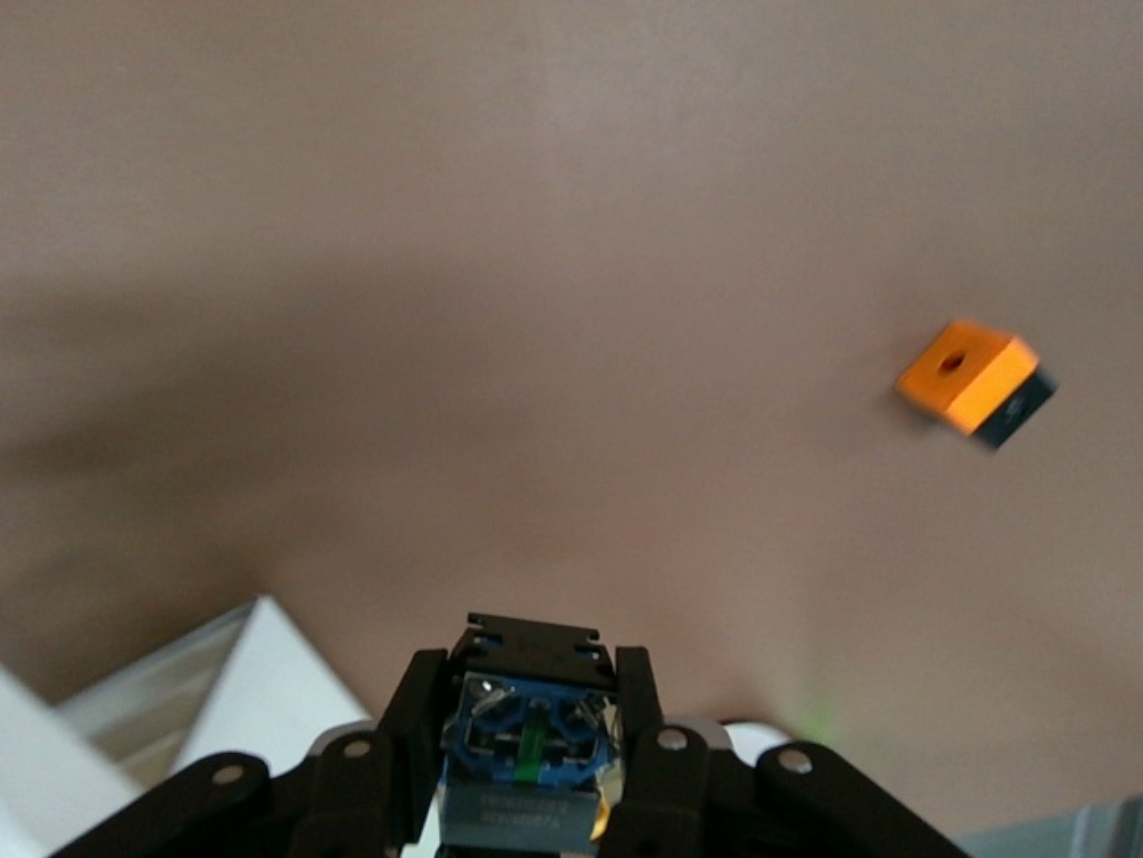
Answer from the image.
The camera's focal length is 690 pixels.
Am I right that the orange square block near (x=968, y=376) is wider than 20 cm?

no

